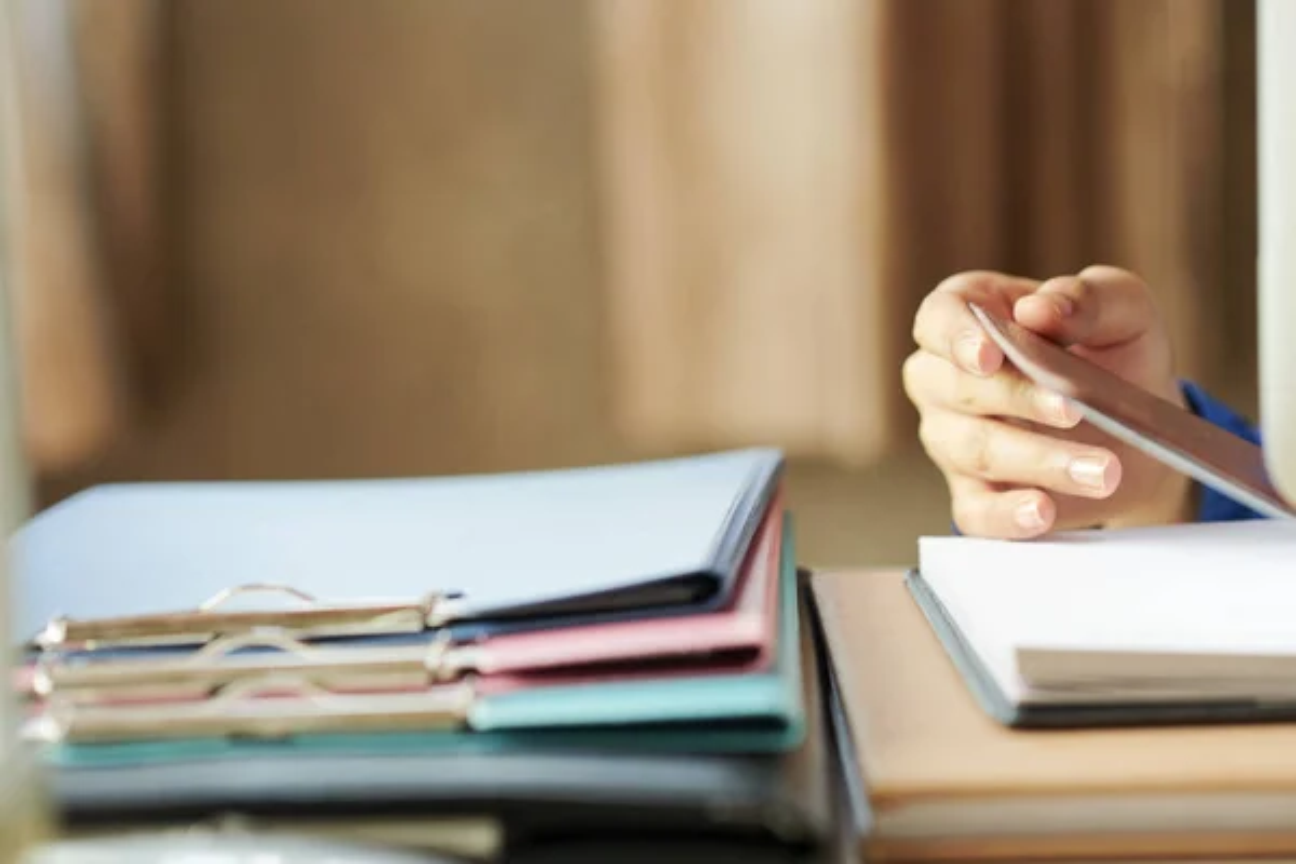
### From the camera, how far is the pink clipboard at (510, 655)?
64.1 centimeters

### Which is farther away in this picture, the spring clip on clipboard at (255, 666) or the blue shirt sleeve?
the blue shirt sleeve

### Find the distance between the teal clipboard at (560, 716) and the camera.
60.9 centimeters

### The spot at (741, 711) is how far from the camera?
59.8 centimeters

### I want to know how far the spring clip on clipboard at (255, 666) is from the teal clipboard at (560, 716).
9.8 centimeters

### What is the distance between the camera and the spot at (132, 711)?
63.3 centimeters

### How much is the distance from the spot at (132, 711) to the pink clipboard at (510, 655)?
10.9 centimeters

